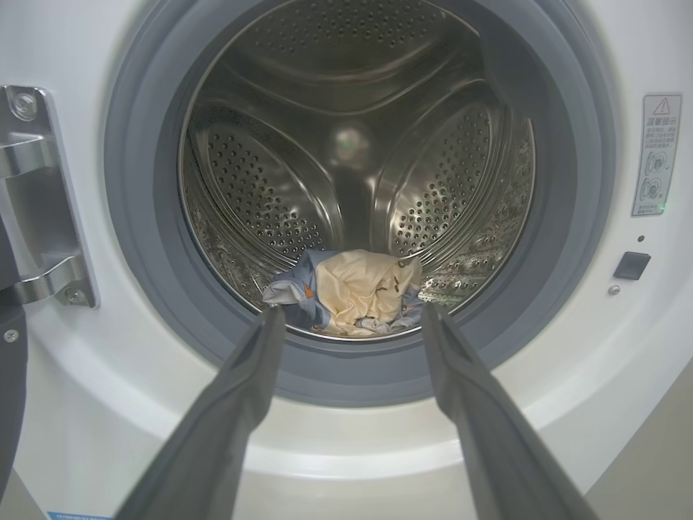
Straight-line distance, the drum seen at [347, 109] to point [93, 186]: 32.6 centimeters.
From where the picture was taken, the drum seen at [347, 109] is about 45.3 centimeters away.
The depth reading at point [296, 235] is 57.1 centimeters.
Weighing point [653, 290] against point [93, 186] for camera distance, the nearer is point [93, 186].
